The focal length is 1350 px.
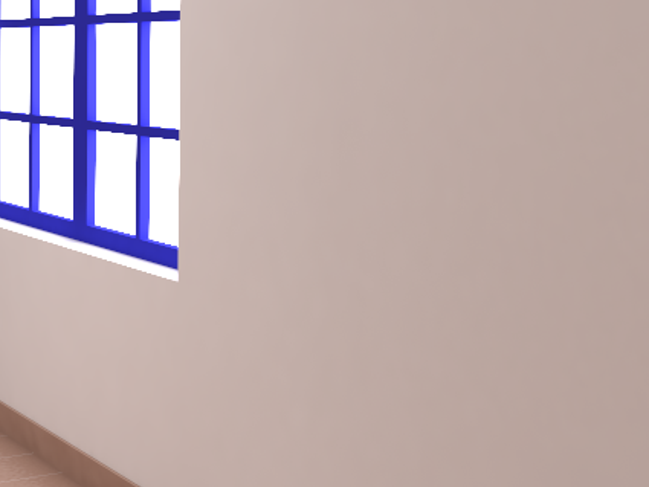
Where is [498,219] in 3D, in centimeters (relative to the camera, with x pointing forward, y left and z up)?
(254, -32, 5)

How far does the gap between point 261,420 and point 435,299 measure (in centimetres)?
76

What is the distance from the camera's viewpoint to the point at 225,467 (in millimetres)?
3460

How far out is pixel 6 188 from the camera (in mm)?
5105

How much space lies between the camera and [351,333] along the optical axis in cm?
296

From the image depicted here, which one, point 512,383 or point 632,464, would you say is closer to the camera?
point 632,464

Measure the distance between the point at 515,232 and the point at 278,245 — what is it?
32.3 inches

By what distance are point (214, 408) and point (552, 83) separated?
147cm

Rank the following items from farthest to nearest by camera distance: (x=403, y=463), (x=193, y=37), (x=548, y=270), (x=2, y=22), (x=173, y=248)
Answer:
(x=2, y=22)
(x=173, y=248)
(x=193, y=37)
(x=403, y=463)
(x=548, y=270)

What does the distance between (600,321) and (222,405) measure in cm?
136

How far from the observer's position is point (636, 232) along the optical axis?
2.26 metres

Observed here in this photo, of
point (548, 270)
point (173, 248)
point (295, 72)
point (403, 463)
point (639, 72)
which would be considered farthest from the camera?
point (173, 248)

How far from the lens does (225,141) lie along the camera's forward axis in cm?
336

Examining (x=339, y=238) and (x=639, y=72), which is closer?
(x=639, y=72)

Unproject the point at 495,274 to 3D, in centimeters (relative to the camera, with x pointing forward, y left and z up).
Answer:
(256, -32, -5)

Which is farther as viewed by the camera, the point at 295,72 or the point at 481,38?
the point at 295,72

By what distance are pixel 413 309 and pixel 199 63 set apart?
103 cm

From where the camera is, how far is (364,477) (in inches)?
116

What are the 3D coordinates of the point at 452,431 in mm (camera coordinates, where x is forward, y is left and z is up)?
(2697, -248, -362)

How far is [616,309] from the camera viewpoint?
7.58 feet

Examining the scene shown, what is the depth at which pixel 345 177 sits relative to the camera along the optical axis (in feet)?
9.64

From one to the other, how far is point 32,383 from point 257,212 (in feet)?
5.22

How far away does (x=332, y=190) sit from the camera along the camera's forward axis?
299 centimetres
